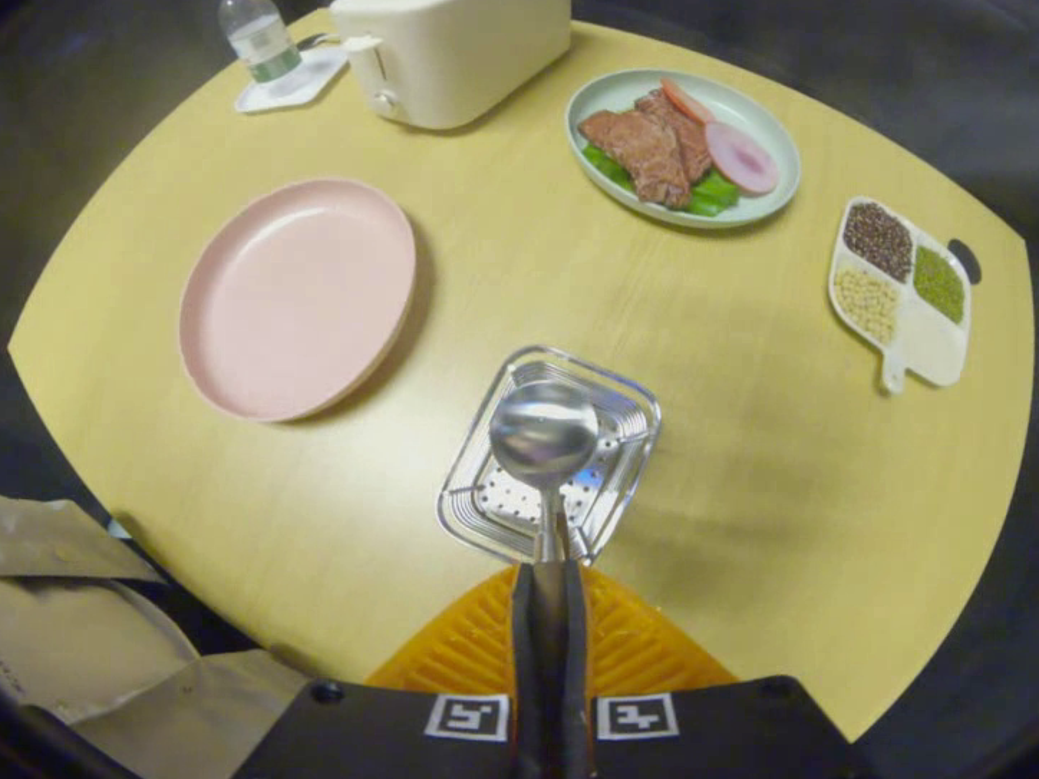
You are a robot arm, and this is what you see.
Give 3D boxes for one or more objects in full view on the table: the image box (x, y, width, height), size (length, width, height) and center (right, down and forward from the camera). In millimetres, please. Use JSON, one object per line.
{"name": "pink plate", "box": [179, 178, 237, 244], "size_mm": [219, 206, 25], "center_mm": [-181, -84, 326]}

